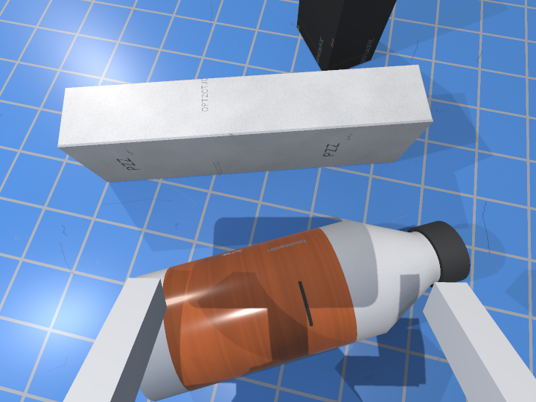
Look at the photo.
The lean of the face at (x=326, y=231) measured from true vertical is 33°.
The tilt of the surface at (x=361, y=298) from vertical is 71°.
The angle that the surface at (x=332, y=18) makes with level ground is 90°.
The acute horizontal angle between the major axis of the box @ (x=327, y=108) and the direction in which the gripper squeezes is 5°.
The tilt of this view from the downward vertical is 17°.
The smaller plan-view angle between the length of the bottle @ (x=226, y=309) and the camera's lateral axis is 15°.
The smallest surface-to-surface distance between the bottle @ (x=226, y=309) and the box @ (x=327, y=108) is 0.04 m.
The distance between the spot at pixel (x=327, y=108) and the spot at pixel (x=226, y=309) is 0.10 m.
